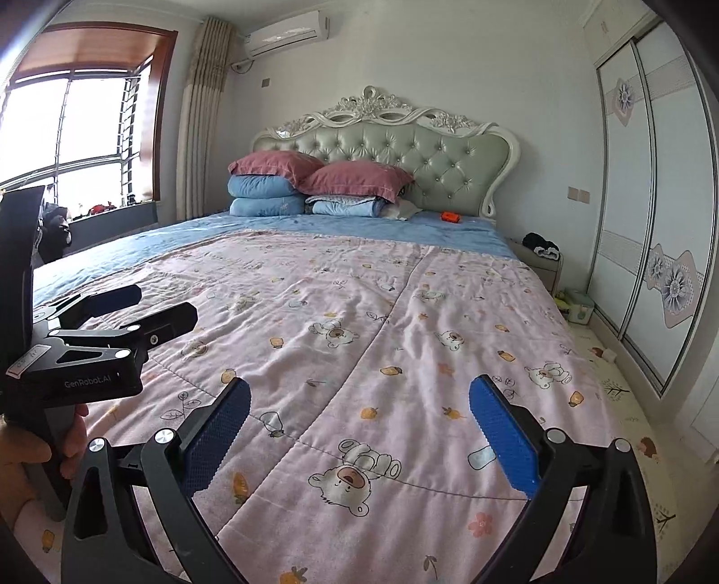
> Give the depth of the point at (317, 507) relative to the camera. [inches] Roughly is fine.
The point at (317, 507) lies at roughly 5 inches from the camera.
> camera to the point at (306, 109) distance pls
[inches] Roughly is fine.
The scene depth at the point at (306, 109) is 73 inches.
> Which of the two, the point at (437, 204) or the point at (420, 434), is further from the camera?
In terms of distance to the camera, between the point at (437, 204) and the point at (420, 434) the larger belongs to the point at (437, 204).
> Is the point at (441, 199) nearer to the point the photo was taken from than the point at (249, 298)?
Nope.
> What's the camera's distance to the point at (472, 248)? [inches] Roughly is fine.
The point at (472, 248) has a depth from the camera of 34 inches.
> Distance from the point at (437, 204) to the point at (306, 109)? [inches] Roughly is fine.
A straight line from the point at (306, 109) to the point at (437, 204) would be 53 inches long.
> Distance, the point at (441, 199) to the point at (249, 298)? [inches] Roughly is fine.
Measured point to point, the point at (441, 199) and the point at (249, 298) are 65 inches apart.
